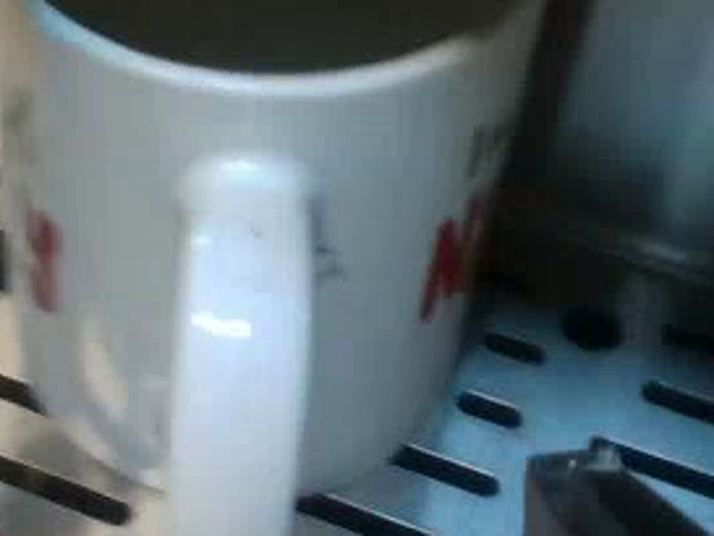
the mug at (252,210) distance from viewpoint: 20 cm.
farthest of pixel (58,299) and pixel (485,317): Pixel (485,317).
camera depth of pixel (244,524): 19 cm.
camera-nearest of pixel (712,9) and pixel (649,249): Pixel (712,9).
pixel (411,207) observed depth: 22 cm.
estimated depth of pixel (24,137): 22 cm.
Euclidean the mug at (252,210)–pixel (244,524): 4 cm.
